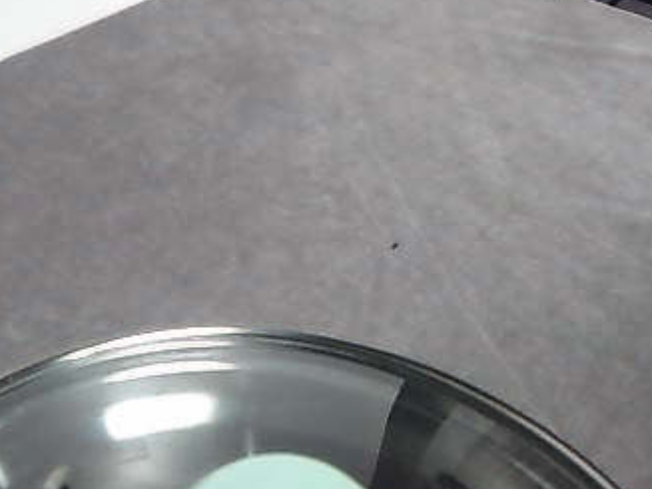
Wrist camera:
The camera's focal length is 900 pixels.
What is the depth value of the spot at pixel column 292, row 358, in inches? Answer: 7.7 in
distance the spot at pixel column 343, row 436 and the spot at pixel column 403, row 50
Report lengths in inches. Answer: 18.8 in
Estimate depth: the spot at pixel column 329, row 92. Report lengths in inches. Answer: 22.8 in
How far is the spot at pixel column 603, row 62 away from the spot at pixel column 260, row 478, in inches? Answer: 23.1 in
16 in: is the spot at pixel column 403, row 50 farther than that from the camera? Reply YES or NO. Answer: YES
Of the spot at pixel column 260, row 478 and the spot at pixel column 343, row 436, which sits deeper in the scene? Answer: The spot at pixel column 343, row 436
